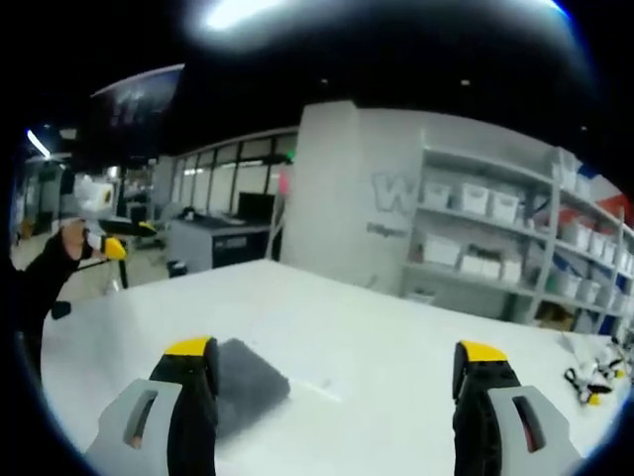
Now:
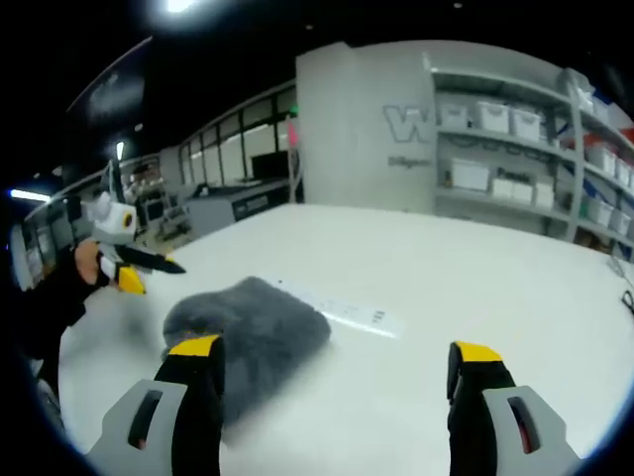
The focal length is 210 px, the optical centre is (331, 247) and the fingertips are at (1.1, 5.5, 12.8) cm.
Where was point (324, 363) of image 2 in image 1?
[279, 418]
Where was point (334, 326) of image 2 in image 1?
[291, 388]
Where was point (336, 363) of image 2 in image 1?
[289, 418]
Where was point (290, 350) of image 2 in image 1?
[254, 402]
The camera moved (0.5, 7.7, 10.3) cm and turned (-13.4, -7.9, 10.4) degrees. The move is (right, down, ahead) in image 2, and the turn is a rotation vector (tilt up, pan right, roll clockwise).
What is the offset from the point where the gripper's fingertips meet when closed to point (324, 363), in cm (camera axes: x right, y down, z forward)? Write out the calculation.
Same point in image 1: (279, 418)
Lens distortion: too large to triangulate
Estimated depth ≈ 22.4 cm
Right of the camera ≈ -0.8 cm
Down from the camera ≈ 13.9 cm
From the fingertips = (right, down, depth) − fingertips = (-0.8, 13.9, 22.4) − (1.1, 5.5, 12.8) = (-1.9, 8.4, 9.6) cm
Between the fingers? no
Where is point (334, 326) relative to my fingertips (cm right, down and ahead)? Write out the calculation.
Same point in image 1: (291, 388)
Lens distortion: too large to triangulate
Estimated depth ≈ 28.2 cm
Right of the camera ≈ 0.4 cm
Down from the camera ≈ 11.2 cm
From the fingertips = (right, down, depth) − fingertips = (0.4, 11.2, 28.2) − (1.1, 5.5, 12.8) = (-0.7, 5.7, 15.4) cm
Between the fingers? no
